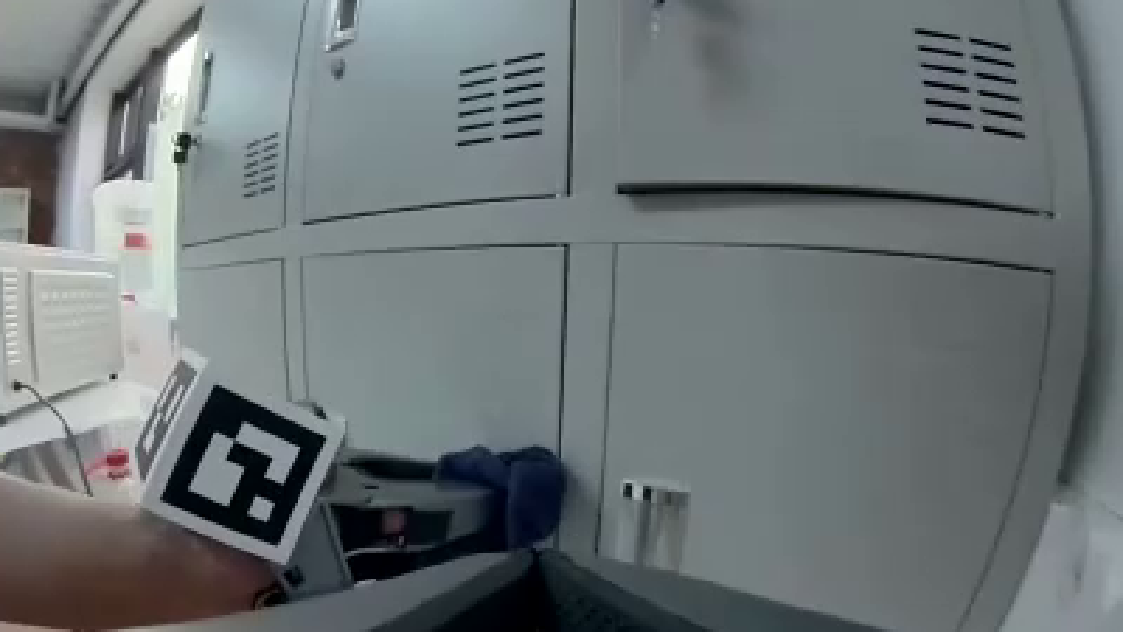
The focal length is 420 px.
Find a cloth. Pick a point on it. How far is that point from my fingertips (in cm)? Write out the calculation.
Where the fingertips would meet: at (518, 550), depth ≈ 10.7 cm
Cloth: at (529, 478), depth ≈ 26.0 cm
Forward = object depth - fingertip depth = 26.0 - 10.7 = 15.3 cm
Right of the fingertips ≈ -0.3 cm
Down from the fingertips ≈ 2.7 cm
Total distance = sqrt(forward^2 + right^2 + down^2) = sqrt(15.3^2 + (-0.3)^2 + 2.7^2) = 15.5 cm
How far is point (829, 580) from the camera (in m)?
0.215
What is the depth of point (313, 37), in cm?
33.6
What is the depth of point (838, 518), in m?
0.212
